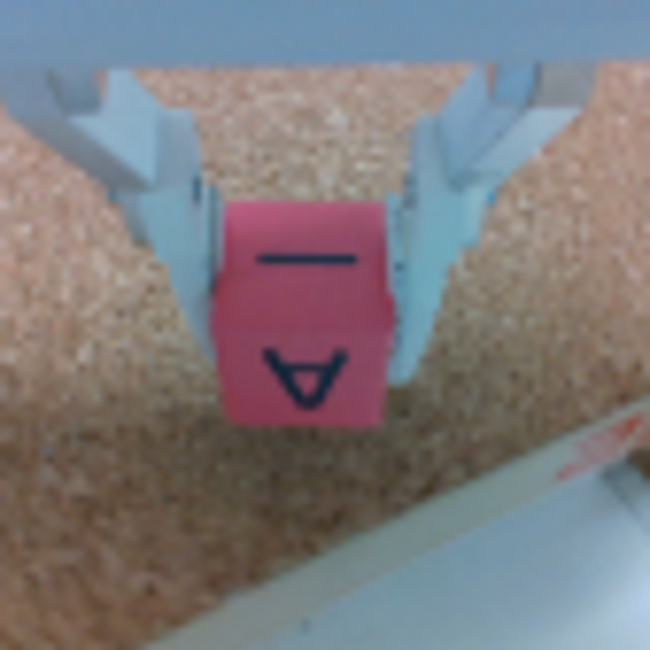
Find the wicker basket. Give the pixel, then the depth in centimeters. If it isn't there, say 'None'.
None
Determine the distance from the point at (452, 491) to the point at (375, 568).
3.7 centimeters.
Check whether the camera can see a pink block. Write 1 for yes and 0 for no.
1
